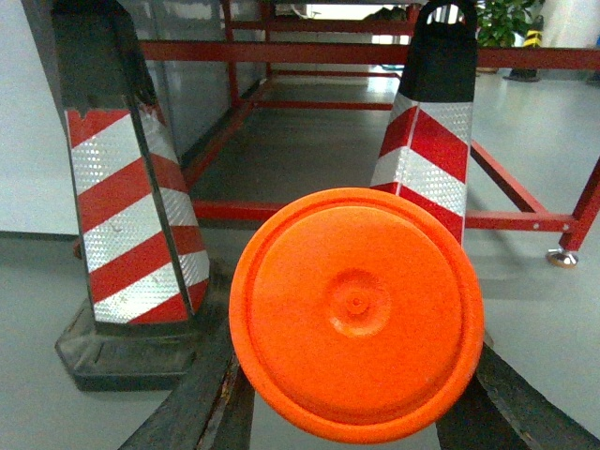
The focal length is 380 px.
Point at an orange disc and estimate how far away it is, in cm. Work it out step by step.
Pixel: (357, 307)
Endpoints: (230, 315), (483, 315)
Apparent size = 483 - 230 = 253 px
Physical size: about 4.4 cm
Distance = focal length * physical size / apparent size = 380 * 4.4 / 253 = 6.6 cm
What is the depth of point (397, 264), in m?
0.066
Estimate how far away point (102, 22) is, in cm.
52.7
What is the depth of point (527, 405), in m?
0.063
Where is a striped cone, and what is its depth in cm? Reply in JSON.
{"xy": [132, 337], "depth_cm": 73.7}
